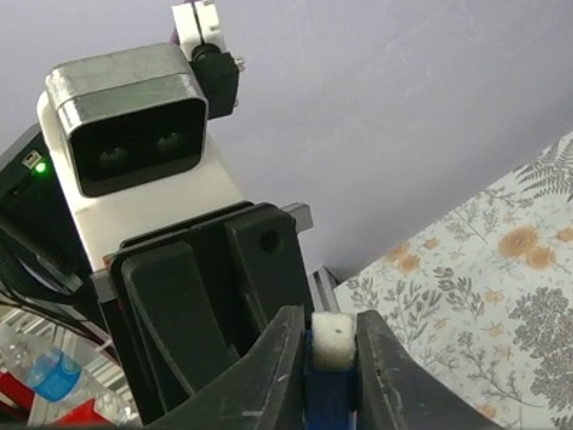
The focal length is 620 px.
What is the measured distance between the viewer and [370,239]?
855mm

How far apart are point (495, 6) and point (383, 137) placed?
0.202m

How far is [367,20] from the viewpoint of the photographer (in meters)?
0.712

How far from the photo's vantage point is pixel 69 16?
67.2cm

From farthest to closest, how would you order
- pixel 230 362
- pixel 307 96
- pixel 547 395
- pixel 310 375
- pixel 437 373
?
pixel 307 96, pixel 437 373, pixel 547 395, pixel 230 362, pixel 310 375

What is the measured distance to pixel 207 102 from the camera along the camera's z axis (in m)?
0.190

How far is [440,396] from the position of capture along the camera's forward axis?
0.087m

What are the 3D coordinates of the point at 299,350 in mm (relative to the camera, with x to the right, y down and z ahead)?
(3, 27, 123)

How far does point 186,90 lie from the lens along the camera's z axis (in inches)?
7.31

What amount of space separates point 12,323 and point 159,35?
1.375 feet

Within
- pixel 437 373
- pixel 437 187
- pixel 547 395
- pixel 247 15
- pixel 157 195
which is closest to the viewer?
pixel 157 195

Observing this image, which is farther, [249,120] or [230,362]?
[249,120]

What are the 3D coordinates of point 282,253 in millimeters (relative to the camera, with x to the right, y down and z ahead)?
(-1, 13, 206)

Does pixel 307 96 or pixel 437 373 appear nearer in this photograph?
pixel 437 373

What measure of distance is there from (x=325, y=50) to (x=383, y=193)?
20.8 centimetres

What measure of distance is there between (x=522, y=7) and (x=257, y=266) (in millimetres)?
651

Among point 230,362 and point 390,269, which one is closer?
point 230,362

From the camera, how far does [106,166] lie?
0.196 metres

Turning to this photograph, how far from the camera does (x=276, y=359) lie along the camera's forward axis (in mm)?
107

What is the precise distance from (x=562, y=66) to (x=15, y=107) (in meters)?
0.654

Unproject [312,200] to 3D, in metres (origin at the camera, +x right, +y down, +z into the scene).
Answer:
(0.035, -0.018, 0.814)

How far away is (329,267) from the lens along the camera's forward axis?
2.853 feet

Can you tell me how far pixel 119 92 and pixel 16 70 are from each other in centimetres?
57.7
